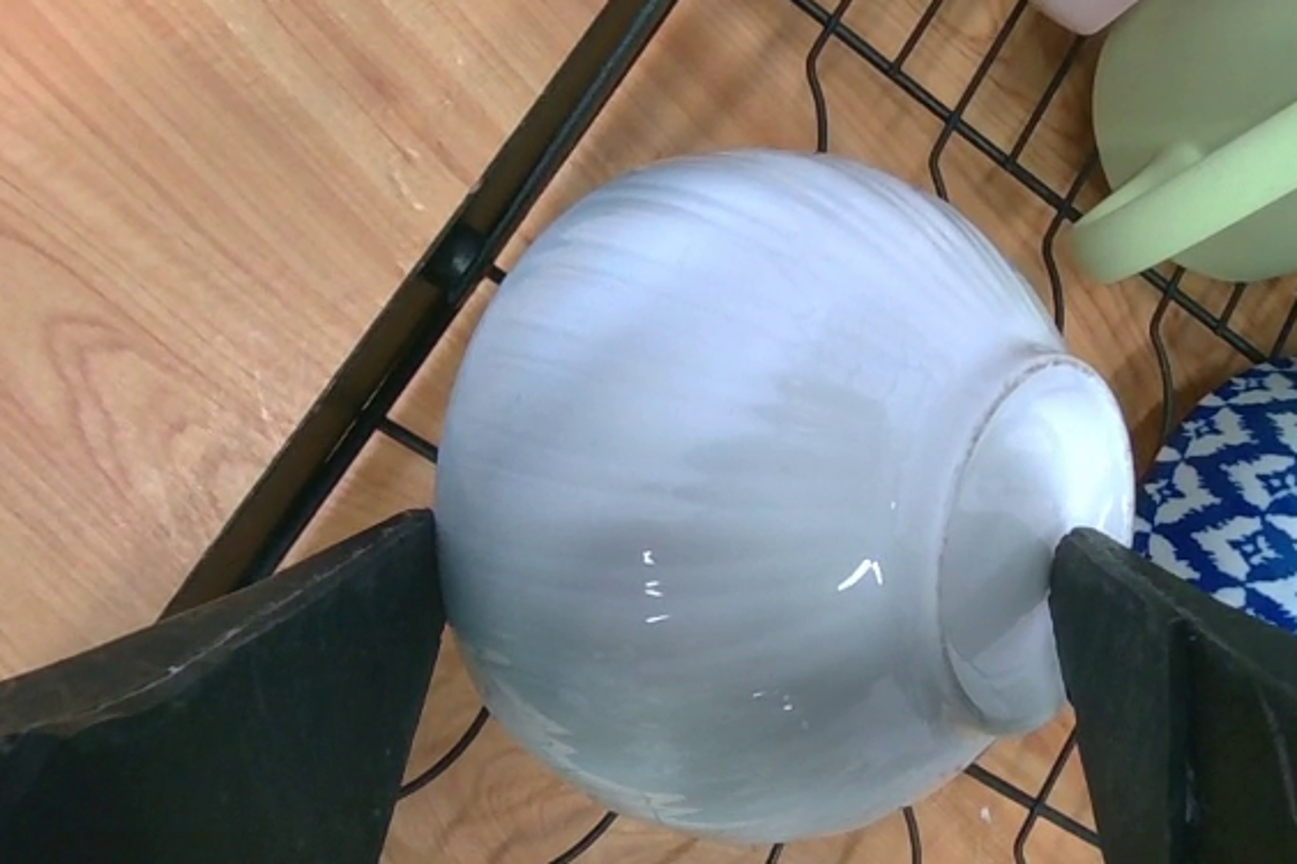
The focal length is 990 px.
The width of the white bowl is 9 cm.
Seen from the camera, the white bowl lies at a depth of 12 cm.
